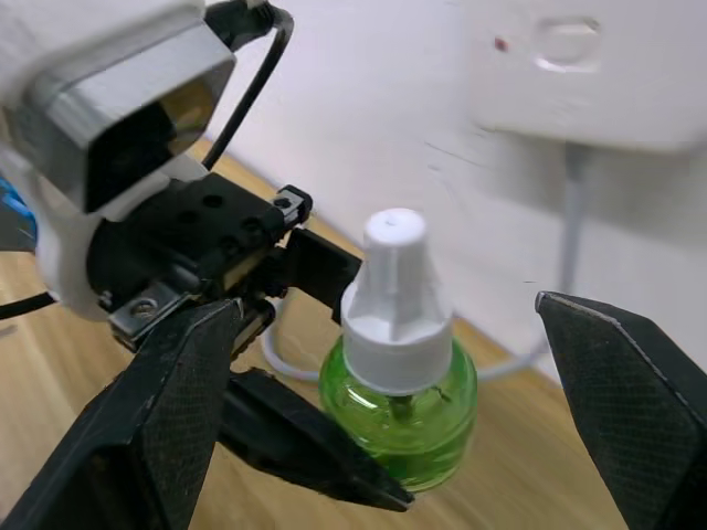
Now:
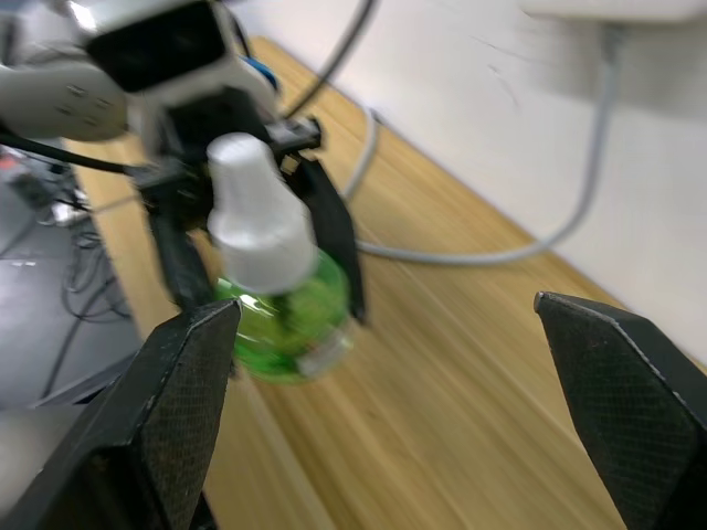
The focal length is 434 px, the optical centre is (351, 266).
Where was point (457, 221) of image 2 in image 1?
hidden
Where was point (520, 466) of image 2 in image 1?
out of view
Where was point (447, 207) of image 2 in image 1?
hidden
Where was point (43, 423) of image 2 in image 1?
out of view
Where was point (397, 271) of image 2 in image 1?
hidden
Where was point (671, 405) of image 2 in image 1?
on the gripper
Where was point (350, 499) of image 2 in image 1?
out of view
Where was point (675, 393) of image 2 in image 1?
on the gripper
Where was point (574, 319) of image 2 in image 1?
on the gripper
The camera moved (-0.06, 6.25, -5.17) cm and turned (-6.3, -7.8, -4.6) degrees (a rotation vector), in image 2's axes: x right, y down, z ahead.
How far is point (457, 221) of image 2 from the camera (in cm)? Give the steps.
In image 1: hidden, so can't triangulate
Estimated depth ≈ 37.4 cm
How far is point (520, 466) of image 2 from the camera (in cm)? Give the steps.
In image 1: out of view, so can't triangulate
Estimated depth ≈ 25.6 cm
